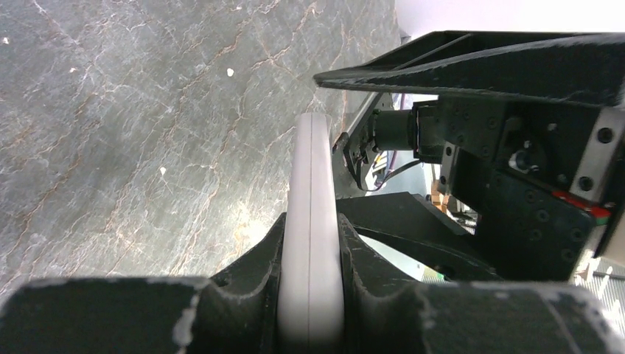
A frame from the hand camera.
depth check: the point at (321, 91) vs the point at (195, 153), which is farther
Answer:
the point at (321, 91)
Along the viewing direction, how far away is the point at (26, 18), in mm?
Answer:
about 147 millimeters
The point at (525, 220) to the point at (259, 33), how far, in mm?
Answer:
about 250 millimeters
